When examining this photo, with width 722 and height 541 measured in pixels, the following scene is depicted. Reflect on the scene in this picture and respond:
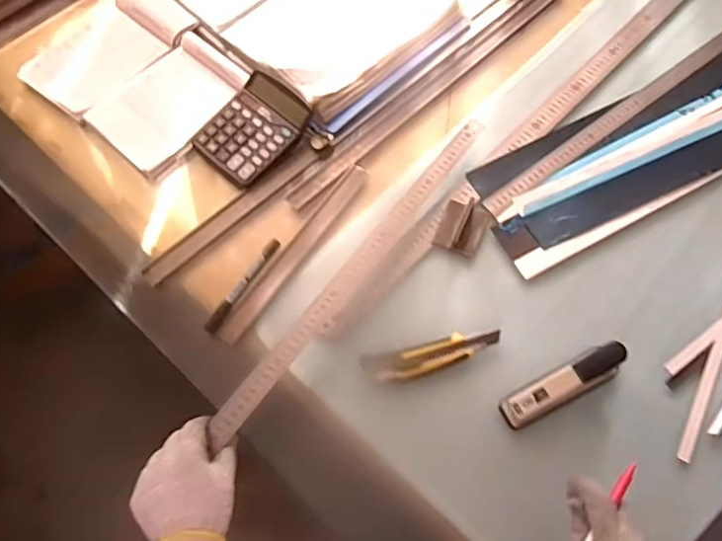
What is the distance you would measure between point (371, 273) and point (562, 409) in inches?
10.74

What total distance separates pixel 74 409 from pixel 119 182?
787 mm

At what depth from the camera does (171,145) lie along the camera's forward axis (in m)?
0.769

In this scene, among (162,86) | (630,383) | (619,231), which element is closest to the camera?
(630,383)

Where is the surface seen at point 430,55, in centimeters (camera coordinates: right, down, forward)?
(10.4, -32.2, 83.6)

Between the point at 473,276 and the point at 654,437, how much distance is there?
0.276 metres

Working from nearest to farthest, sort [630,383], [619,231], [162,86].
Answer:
1. [630,383]
2. [619,231]
3. [162,86]

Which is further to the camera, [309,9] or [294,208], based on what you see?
[309,9]

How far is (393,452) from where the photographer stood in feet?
2.142

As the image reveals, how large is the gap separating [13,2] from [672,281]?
1.032 m

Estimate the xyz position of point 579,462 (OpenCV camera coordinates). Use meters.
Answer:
(0.244, 0.214, 0.611)

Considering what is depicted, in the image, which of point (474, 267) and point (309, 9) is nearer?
point (474, 267)

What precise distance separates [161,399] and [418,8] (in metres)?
1.047

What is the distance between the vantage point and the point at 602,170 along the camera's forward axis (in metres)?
0.748

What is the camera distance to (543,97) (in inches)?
31.72

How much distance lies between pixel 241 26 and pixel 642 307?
0.690 meters

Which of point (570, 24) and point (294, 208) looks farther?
point (570, 24)

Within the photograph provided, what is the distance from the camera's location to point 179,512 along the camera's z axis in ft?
1.658

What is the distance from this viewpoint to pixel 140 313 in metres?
0.675

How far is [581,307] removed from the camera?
679mm

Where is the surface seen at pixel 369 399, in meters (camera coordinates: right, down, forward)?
(0.011, 0.153, 0.665)

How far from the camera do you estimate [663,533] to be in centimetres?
57.7

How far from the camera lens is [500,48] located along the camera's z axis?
85.0 centimetres
